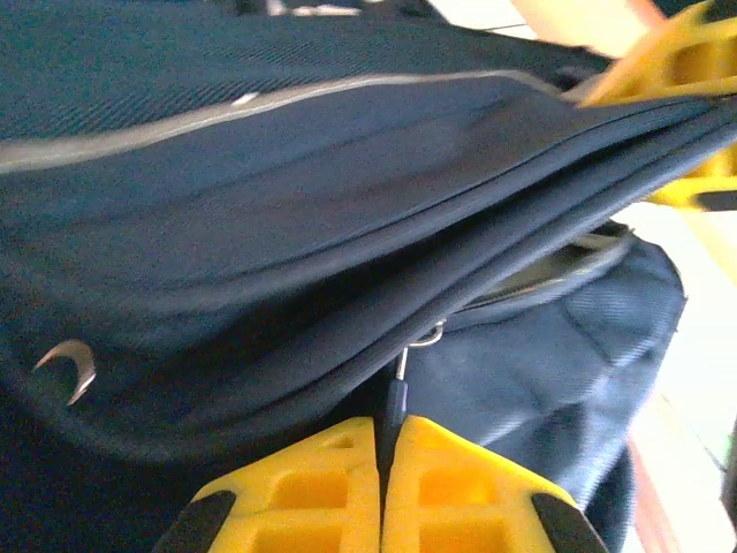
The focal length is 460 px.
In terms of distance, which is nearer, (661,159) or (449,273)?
(449,273)

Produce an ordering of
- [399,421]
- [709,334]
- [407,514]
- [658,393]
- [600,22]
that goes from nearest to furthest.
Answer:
[407,514] < [399,421] < [658,393] < [709,334] < [600,22]

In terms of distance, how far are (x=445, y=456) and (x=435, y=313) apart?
0.091 ft

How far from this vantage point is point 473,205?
98 mm

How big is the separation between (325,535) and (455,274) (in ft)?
0.18

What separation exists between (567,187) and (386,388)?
64 millimetres

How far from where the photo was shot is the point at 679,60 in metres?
0.14

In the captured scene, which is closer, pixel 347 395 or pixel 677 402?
pixel 347 395

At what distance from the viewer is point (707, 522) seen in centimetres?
36.3

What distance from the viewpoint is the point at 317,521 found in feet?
0.19

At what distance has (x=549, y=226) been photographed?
0.10m

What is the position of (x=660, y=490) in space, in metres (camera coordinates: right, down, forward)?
(0.230, 0.165, 0.352)

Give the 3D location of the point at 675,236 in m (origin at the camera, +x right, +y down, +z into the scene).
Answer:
(0.391, -0.054, 0.570)

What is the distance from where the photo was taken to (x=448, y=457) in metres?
0.07

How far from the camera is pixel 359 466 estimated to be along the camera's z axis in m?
0.07

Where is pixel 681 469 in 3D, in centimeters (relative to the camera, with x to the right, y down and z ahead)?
(26.3, 15.9, 37.6)

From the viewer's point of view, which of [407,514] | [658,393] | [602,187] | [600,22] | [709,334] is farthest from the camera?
[600,22]

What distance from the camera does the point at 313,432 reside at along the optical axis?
0.281ft

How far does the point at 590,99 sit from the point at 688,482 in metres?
0.37

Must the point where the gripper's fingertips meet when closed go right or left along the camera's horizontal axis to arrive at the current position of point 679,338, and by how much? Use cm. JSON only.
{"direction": "right", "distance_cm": 32.4}

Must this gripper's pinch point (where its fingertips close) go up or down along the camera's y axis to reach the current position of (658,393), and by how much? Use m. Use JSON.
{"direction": "down", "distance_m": 0.068}

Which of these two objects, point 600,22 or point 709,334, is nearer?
point 709,334

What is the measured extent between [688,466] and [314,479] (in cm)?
43.7

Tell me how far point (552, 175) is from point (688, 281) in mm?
544

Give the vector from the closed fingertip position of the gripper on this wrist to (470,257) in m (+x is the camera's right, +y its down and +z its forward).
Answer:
(0.020, -0.039, 0.001)

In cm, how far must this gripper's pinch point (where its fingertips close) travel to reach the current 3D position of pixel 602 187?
8.0

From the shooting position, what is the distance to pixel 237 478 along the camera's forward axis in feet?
0.22
